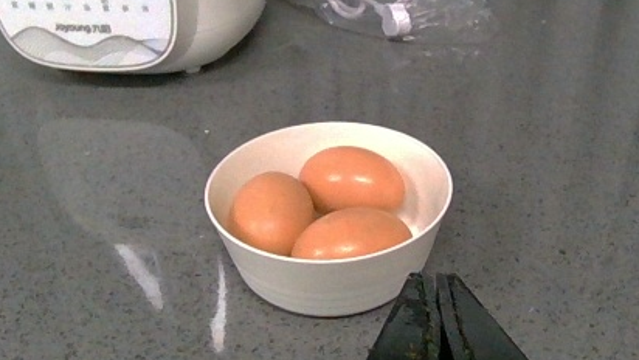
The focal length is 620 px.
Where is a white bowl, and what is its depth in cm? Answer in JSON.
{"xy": [351, 284], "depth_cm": 26.7}
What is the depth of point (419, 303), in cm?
9.0
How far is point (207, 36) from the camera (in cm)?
49.7
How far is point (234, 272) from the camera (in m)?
0.32
